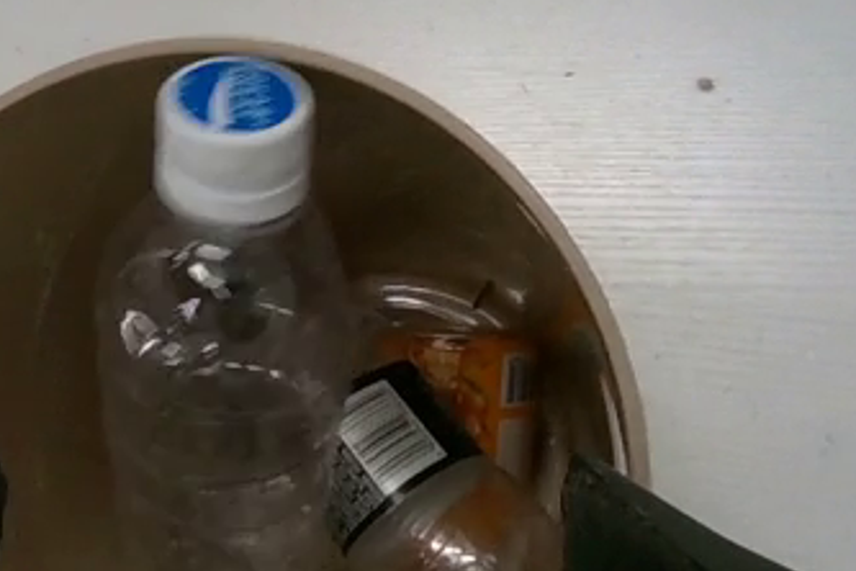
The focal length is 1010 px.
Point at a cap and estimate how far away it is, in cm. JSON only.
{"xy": [232, 117], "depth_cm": 19.5}
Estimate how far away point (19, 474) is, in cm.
29.6
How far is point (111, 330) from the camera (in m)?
0.225
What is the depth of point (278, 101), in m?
0.199
